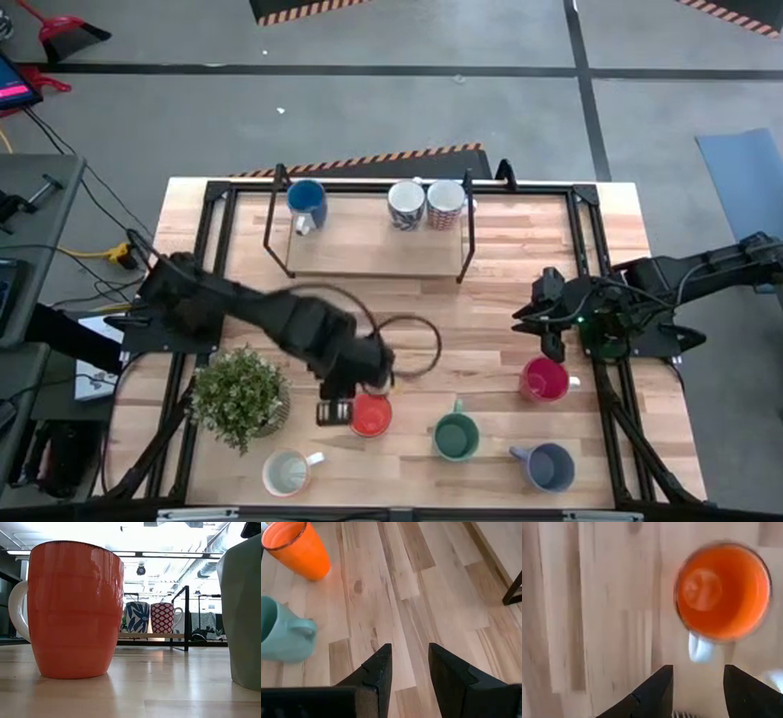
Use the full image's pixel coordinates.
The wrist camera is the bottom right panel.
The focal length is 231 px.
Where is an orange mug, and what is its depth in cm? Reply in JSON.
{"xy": [723, 592], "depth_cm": 26.8}
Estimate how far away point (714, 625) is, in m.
0.228
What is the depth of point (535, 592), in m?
0.275
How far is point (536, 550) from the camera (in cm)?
26.5
